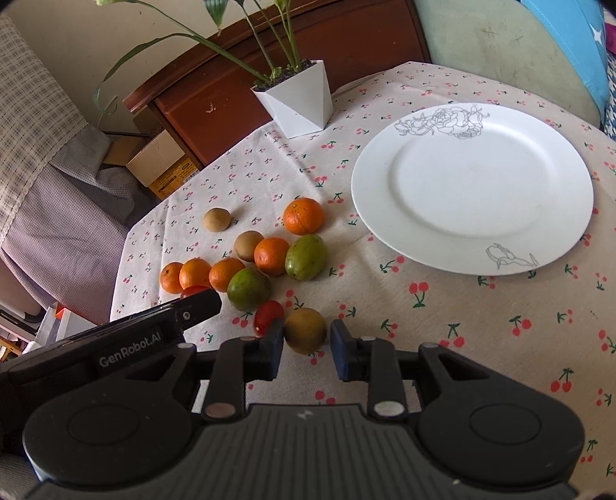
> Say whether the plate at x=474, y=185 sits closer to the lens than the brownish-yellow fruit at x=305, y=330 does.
No
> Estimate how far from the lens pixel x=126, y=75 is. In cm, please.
About 54.6 cm
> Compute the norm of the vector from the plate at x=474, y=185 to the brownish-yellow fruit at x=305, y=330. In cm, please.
About 16.4 cm
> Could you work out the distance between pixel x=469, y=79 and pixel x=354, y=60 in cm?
About 18.1 cm
